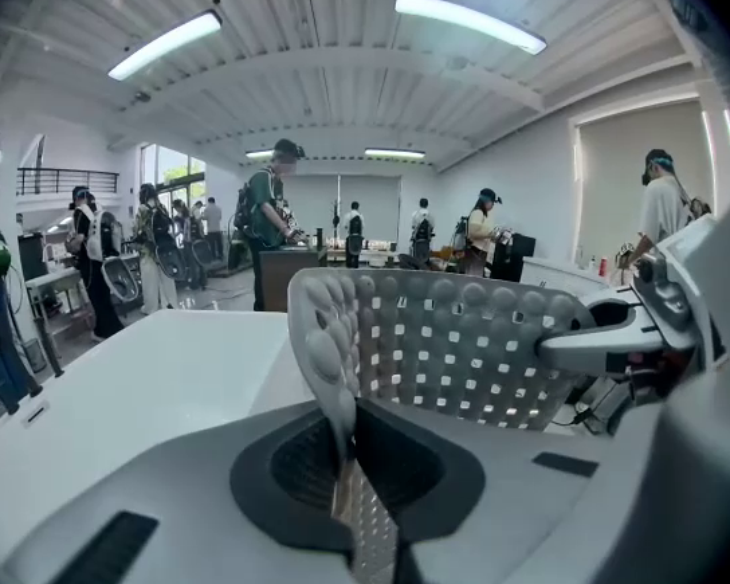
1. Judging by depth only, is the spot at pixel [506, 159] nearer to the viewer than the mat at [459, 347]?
Nope
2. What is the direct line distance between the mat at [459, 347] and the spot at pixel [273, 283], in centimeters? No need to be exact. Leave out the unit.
155
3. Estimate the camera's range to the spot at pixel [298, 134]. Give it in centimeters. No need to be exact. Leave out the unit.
323
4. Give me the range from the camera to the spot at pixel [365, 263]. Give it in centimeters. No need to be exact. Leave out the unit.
552
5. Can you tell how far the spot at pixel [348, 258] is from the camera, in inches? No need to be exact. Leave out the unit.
181
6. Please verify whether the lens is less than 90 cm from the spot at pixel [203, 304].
Nope
